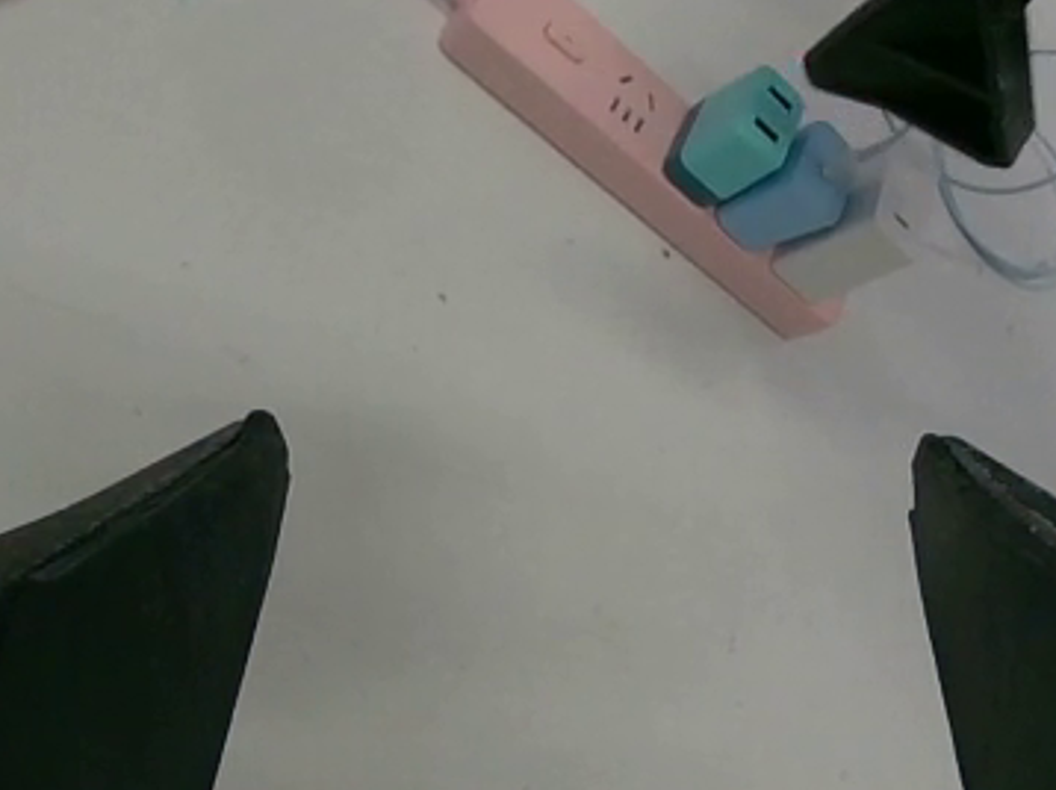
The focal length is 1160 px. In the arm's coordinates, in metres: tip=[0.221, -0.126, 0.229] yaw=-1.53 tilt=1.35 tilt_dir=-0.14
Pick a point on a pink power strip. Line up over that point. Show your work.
Pink power strip: pixel (517, 36)
Going straight down, the gripper lands at: (97, 629)
Gap right in the image ≈ 0.098 m
Gap up in the image ≈ 0.220 m
Image right, in the arm's axes = (cos(yaw), sin(yaw)) = (cos(-1.53), sin(-1.53)) = (0.041, -0.999)
Image up, in the arm's axes = (-sin(yaw), cos(yaw)) = (0.999, 0.041)
Move = gap right × image right + gap up × image up = 0.098 × (0.041, -0.999) + 0.220 × (0.999, 0.041) = (0.224, -0.089) m
New position = tip + move = (0.221, -0.126) + (0.224, -0.089) = (0.445, -0.215) m
Length of the move = √(0.224² + (-0.089)²) = 0.241 m
Lined up already (within 0.02 m)? 0.241 ≥ 0.02, so no
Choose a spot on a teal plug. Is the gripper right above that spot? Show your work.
Teal plug: pixel (735, 140)
Going straight down, the gripper lands at: (97, 629)
Gap right in the image ≈ 0.170 m
Gap up in the image ≈ 0.185 m
Image right, in the arm's axes = (cos(yaw), sin(yaw)) = (cos(-1.53), sin(-1.53)) = (0.041, -0.999)
Image up, in the arm's axes = (-sin(yaw), cos(yaw)) = (0.999, 0.041)
Move = gap right × image right + gap up × image up = 0.170 × (0.041, -0.999) + 0.185 × (0.999, 0.041) = (0.192, -0.162) m
New position = tip + move = (0.221, -0.126) + (0.192, -0.162) = (0.413, -0.288) m
Length of the move = √(0.192² + (-0.162)²) = 0.251 m
Lined up (within 0.02 m)? 0.251 ≥ 0.02, so no
